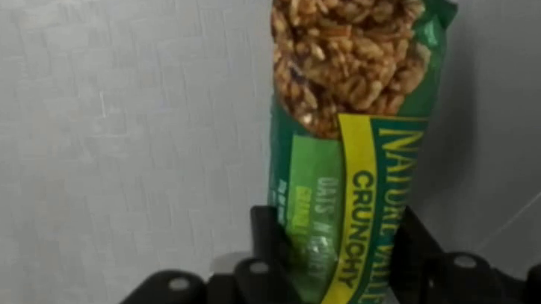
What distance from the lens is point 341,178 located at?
0.138 m

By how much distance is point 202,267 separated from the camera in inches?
8.63

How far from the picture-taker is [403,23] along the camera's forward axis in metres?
0.128

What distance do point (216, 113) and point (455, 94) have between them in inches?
3.30

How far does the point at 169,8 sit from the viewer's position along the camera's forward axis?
190 millimetres

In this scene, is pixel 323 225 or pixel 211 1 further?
pixel 211 1

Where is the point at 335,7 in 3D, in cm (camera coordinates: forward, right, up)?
(12.6, 1.5, 3.3)

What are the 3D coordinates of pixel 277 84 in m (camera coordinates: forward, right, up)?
(0.138, 0.002, 0.017)

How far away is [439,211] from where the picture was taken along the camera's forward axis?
207 mm

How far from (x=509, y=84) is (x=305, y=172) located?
0.094m

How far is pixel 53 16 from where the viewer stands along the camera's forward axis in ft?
0.631

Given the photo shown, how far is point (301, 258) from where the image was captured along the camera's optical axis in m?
0.148

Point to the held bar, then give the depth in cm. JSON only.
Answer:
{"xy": [353, 53], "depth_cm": 12.9}

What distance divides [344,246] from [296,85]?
4.5cm

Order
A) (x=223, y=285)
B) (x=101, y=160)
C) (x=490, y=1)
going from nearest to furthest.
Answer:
1. (x=223, y=285)
2. (x=490, y=1)
3. (x=101, y=160)

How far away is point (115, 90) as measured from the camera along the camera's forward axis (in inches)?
7.85

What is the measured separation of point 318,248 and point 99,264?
115mm

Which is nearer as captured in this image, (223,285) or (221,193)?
(223,285)
